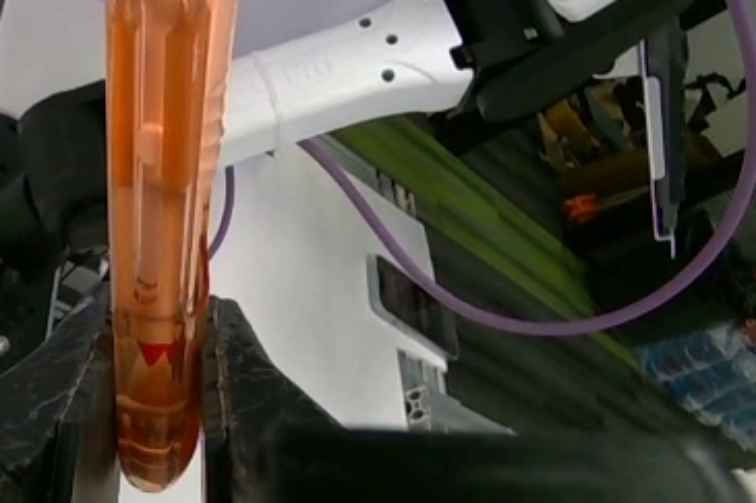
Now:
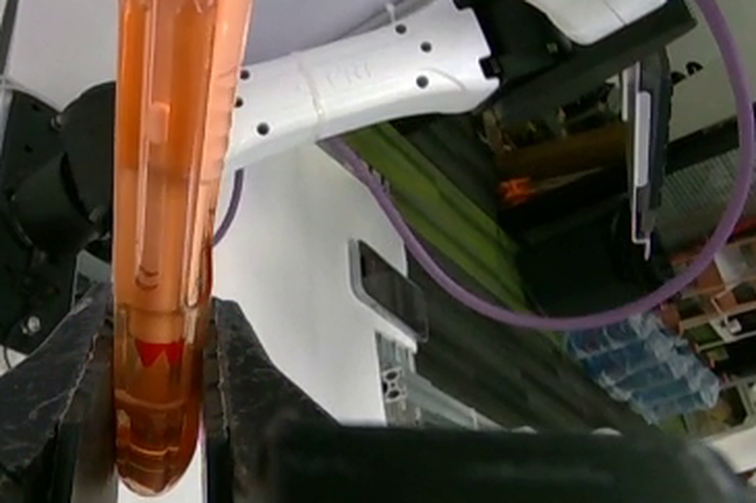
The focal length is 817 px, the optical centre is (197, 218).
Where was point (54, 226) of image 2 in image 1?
[24, 244]
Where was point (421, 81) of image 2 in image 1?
[387, 75]
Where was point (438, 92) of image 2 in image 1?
[407, 86]
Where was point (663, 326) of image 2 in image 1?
[752, 343]
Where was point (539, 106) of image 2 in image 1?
[517, 92]
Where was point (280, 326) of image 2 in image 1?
[287, 344]
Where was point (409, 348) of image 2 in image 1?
[437, 367]
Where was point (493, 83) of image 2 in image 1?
[467, 74]
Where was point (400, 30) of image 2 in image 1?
[365, 23]
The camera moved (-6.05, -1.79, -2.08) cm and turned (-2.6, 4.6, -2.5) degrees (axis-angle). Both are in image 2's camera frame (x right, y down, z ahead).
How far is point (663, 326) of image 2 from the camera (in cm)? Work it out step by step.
Match in image 1: (752, 343)
Lens distortion: too large to triangulate
Depth ≈ 399.9 cm
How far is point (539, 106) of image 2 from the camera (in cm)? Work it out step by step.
Match in image 1: (517, 92)
Lens distortion: small
Corrected for the turn = (517, 92) rotated by (2.6, -4.6, 2.5) degrees = (451, 70)
Shift in x = 451 - 539 = -88 px
Pixels from centre = 451 - 197 = 254 px
Depth = (focal length * move right - pixels from centre * move ahead) / shift = (817 * (-6.05) - 254 * (-2.08)) / (-88) = (-4942.85 - (-528.32)) / (-88) = -4414.53 / (-88) = 50.2 cm
